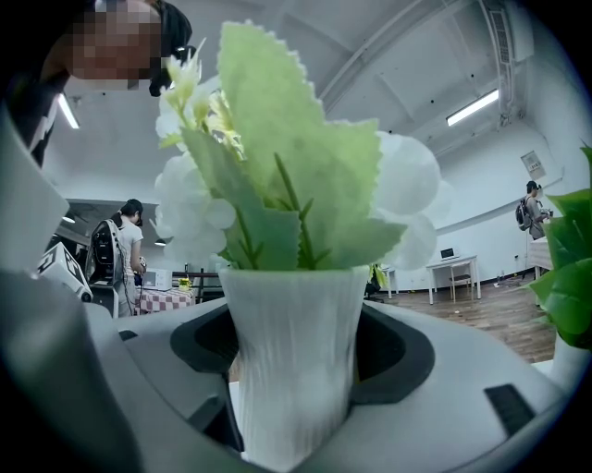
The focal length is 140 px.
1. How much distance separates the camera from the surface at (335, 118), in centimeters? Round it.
217 cm from the camera.
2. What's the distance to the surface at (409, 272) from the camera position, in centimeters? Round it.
Its depth is about 306 cm.
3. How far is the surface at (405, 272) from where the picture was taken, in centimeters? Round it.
Around 315 cm.
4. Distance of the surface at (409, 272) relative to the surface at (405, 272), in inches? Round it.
Roughly 4 in.
